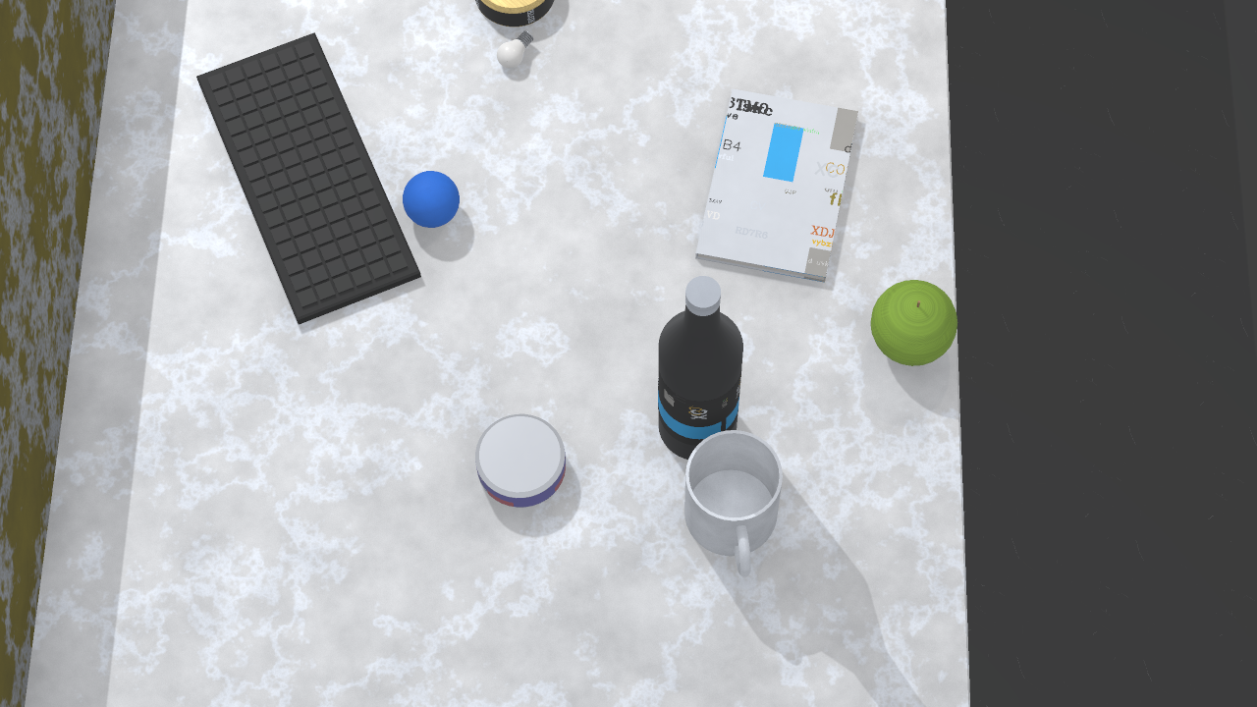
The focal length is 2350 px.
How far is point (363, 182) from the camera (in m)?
2.36
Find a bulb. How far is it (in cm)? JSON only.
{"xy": [514, 50], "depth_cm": 240.9}
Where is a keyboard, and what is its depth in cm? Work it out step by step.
Pixel: (307, 178)
Edges: (247, 201), (366, 152)
Apparent span = sqrt((366 - 247)^2 + (201 - 152)^2) = 129 px
Physical span ≈ 12.9 cm
Distance = focal length * physical span / apparent span = 2350 * 12.9 / 129 = 235.0 cm
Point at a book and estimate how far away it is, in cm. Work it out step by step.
Pixel: (777, 186)
Edges: (714, 172), (841, 197)
Apparent span = sqrt((841 - 714)^2 + (197 - 172)^2) = 129 px
Physical span ≈ 12.9 cm
Distance = focal length * physical span / apparent span = 2350 * 12.9 / 129 = 235.0 cm
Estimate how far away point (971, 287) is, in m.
3.01
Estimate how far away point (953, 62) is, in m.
3.14
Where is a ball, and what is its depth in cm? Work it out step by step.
Pixel: (430, 198)
Edges: (403, 199), (459, 199)
Apparent span = 459 - 403 = 56 px
Physical span ≈ 5.5 cm
Distance = focal length * physical span / apparent span = 2350 * 5.5 / 56 = 230.8 cm
